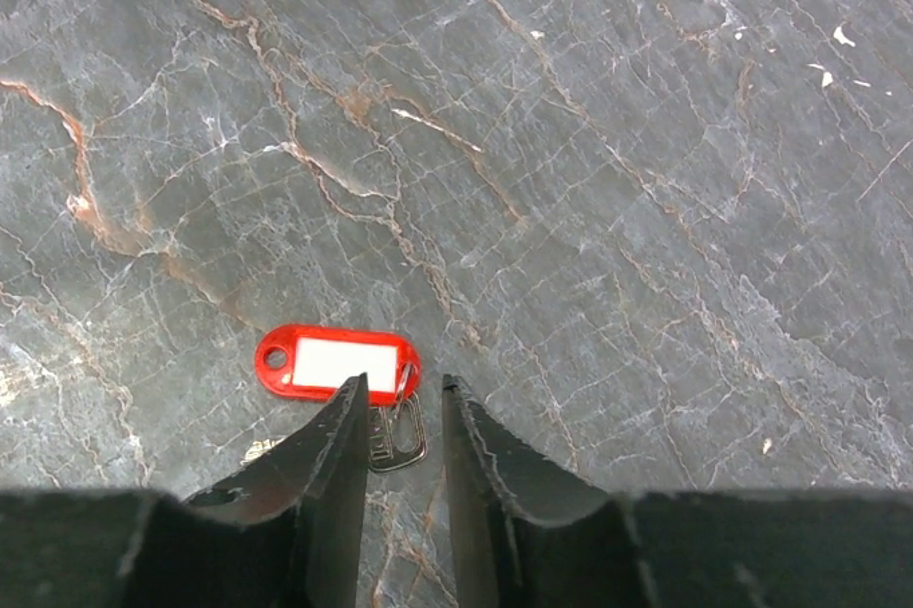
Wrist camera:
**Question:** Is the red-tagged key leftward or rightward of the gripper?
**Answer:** Left

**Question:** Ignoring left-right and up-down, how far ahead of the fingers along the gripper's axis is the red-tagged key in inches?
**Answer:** 0.7 in

